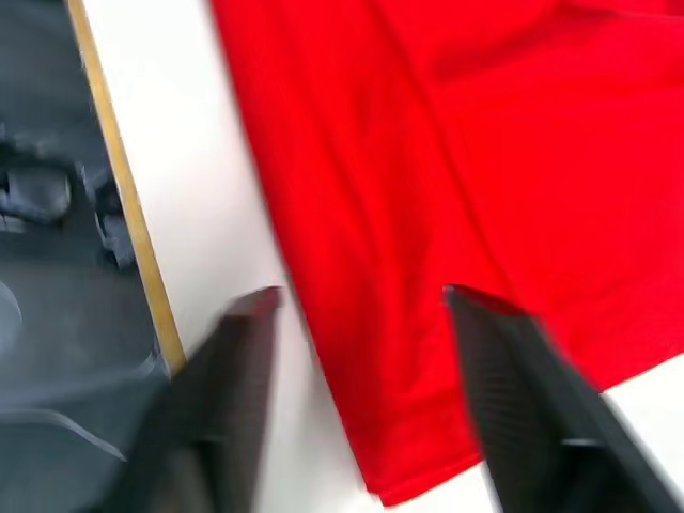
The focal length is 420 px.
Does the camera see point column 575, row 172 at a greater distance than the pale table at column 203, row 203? yes
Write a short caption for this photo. A robot gripper hovers over red fabric lying on a white table.
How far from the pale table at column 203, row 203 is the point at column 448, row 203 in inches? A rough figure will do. Around 3 in.
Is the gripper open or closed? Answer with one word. Open
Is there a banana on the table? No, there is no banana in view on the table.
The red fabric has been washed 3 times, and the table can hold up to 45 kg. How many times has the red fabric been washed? The red fabric has been washed 3 times.
